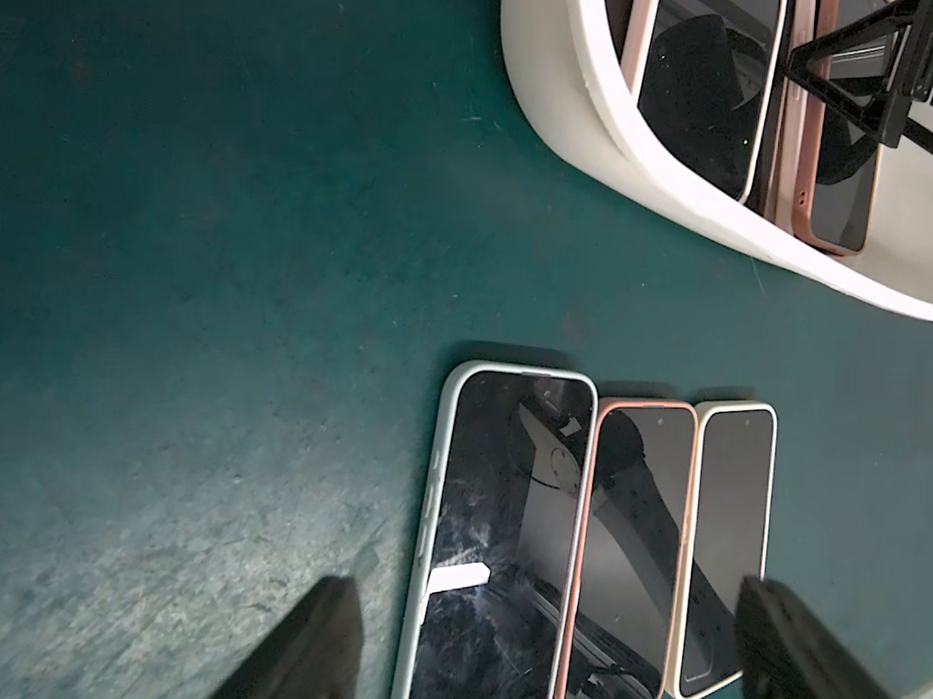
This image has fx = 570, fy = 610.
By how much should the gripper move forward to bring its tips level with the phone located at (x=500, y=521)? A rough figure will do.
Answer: Approximately 0.10 m.
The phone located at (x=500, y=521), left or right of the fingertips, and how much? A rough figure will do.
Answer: 0.02 m to the left.
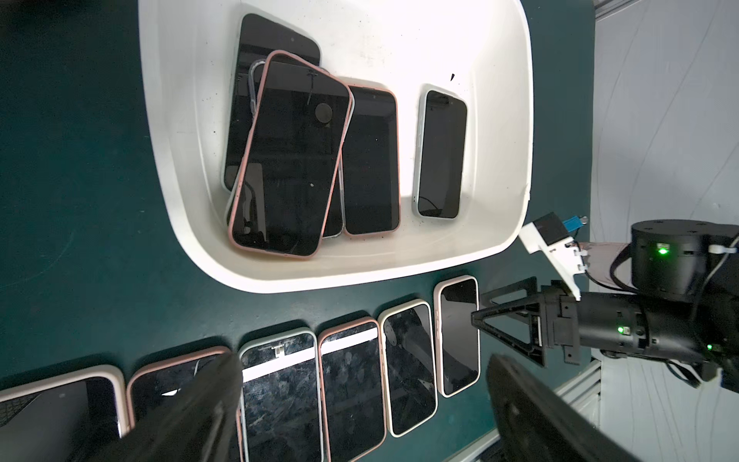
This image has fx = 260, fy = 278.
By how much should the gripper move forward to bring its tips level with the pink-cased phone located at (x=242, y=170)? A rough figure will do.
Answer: Approximately 0.13 m.
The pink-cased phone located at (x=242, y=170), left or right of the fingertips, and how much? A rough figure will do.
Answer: 0.09 m to the left.
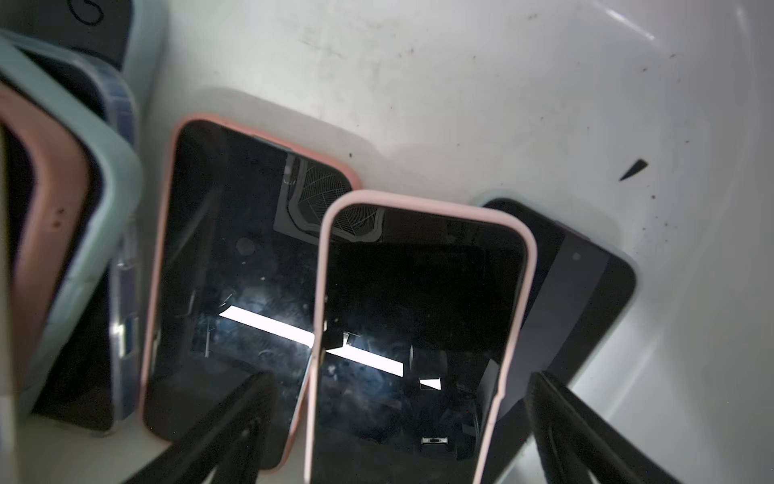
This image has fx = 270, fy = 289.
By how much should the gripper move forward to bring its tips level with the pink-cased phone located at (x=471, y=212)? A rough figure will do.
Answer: Approximately 0.03 m.
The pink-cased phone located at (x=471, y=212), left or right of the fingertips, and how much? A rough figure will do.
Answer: 0.03 m to the right.
